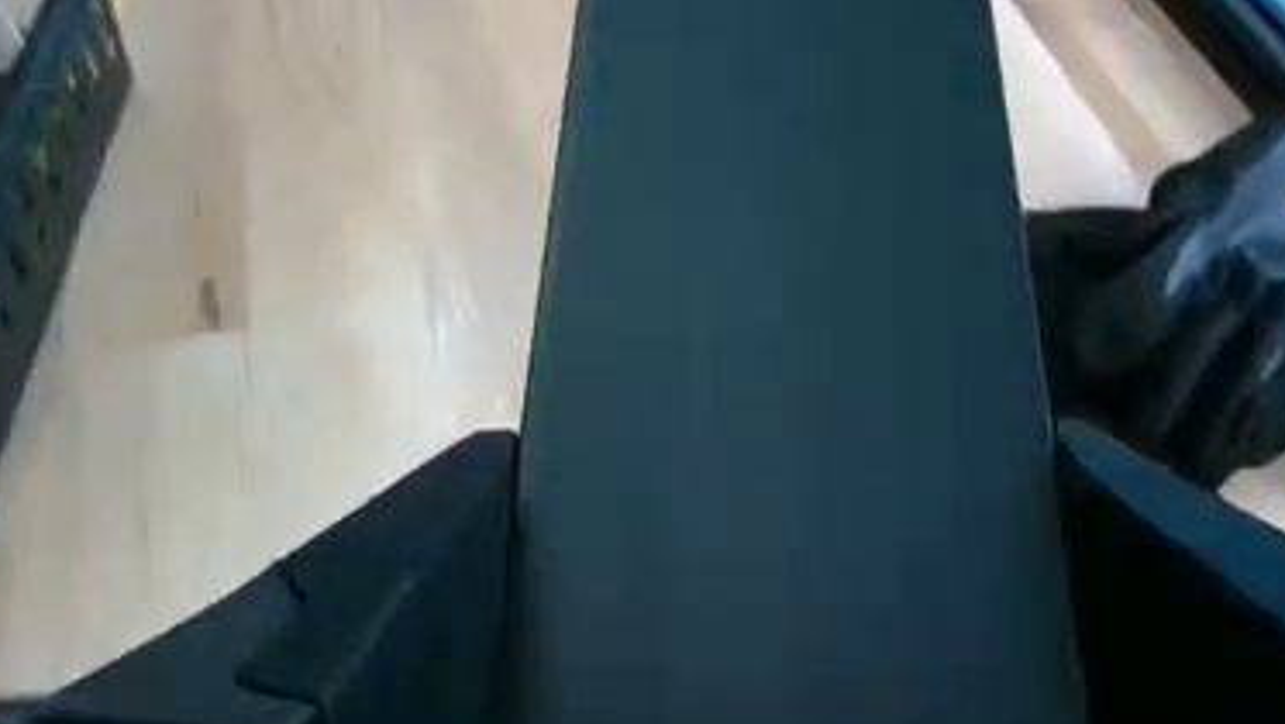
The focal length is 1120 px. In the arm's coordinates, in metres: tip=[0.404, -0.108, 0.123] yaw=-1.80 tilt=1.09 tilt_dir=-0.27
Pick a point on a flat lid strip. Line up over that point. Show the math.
Flat lid strip: at (783, 256)
Spot straight below the gripper: (781, 478)
Offset right in the picture: about -0.001 m
Offset up in the picture: about 0.014 m
Picture right, in the arm's axes = (cos(yaw), sin(yaw)) = (cos(-1.80), sin(-1.80)) = (-0.227, -0.974)
Picture up, in the arm's axes = (-sin(yaw), cos(yaw)) = (0.974, -0.227)
Move = offset right * picture right + offset up * picture up = -0.001 * (-0.227, -0.974) + 0.014 * (0.974, -0.227) = (0.014, -0.002) m
Goal = tip + move = (0.404, -0.108) + (0.014, -0.002) = (0.418, -0.110) m
Distance to move = sqrt(0.014^2 + (-0.002)^2) = 0.014 m
Lined up before moving (within 0.02 m)? 0.014 < 0.02, so yes
